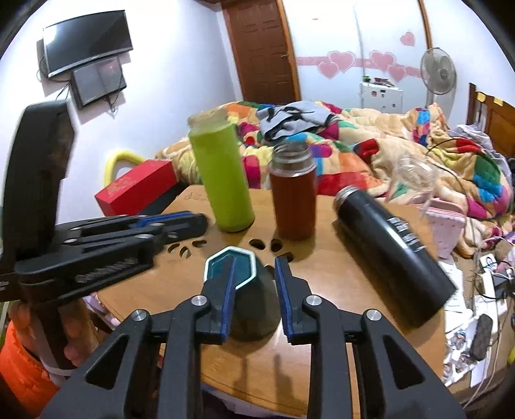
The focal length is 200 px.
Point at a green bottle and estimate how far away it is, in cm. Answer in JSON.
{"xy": [213, 140], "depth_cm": 22.3}
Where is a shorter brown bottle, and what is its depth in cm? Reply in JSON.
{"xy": [292, 166], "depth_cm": 21.1}
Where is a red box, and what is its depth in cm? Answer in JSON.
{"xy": [145, 182], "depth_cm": 56.1}
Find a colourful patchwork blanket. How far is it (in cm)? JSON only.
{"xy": [358, 150], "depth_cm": 56.0}
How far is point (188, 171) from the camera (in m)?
0.647
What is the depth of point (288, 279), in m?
0.090
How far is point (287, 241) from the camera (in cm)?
28.3
